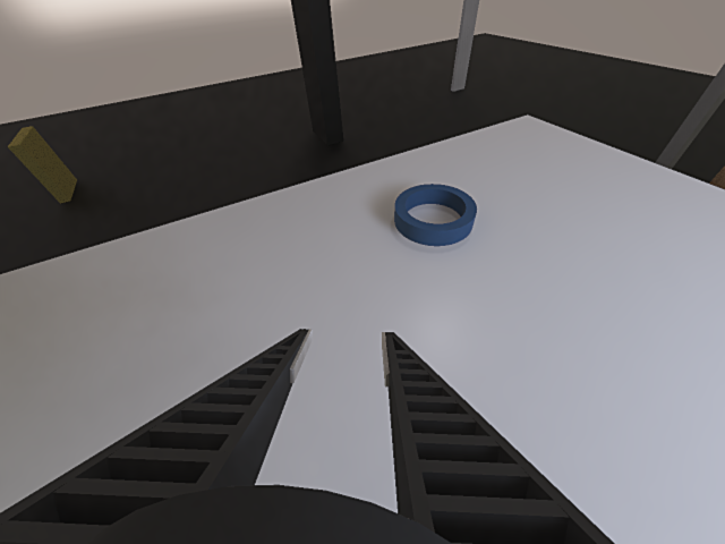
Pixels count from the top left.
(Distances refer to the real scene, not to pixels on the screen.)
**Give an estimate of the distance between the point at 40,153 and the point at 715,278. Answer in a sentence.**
The 3D distance between the point at 40,153 and the point at 715,278 comes to 298.3 centimetres.

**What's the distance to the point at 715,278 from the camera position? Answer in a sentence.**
The point at 715,278 appears at a camera distance of 30.8 centimetres.

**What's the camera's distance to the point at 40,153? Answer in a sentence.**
Relative to the camera, the point at 40,153 sits at a depth of 189.5 centimetres.

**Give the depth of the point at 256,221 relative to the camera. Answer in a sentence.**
The camera sees the point at 256,221 at a depth of 41.7 centimetres.

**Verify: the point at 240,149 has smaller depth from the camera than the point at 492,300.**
No

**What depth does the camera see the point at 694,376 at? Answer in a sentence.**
Relative to the camera, the point at 694,376 sits at a depth of 24.2 centimetres.

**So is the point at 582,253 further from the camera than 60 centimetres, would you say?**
No

